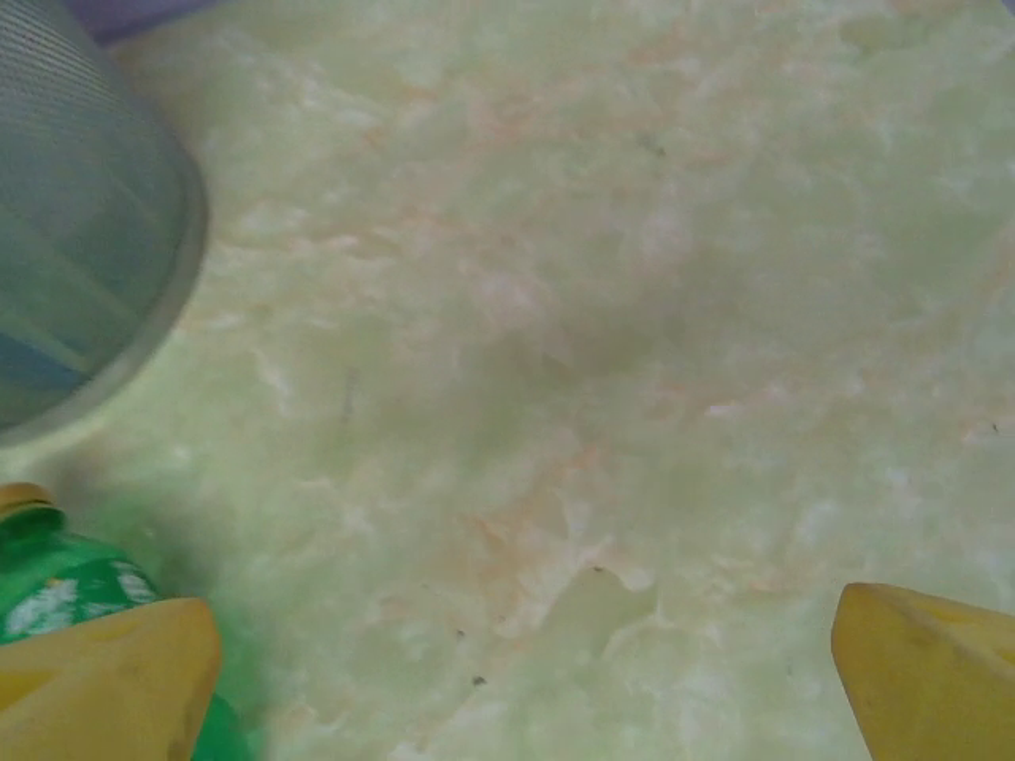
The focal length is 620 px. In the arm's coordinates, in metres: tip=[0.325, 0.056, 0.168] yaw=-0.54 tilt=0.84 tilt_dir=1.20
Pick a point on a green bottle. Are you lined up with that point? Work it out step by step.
Green bottle: at (64, 587)
Going straight down, the gripper lands at: (597, 628)
Gap right in the image ≈ -0.183 m
Gap up in the image ≈ 0.016 m
Image right, in the arm's axes = (cos(yaw), sin(yaw)) = (cos(-0.54), sin(-0.54)) = (0.858, -0.514)
Image up, in the arm's axes = (-sin(yaw), cos(yaw)) = (0.514, 0.858)
Move = gap right × image right + gap up × image up = -0.183 × (0.858, -0.514) + 0.016 × (0.514, 0.858) = (-0.149, 0.108) m
Goal = tip + move = (0.325, 0.056) + (-0.149, 0.108) = (0.176, 0.164) m
Length of the move = √((-0.149)² + 0.108²) = 0.184 m
Lined up (within 0.02 m)? 0.184 ≥ 0.02, so no
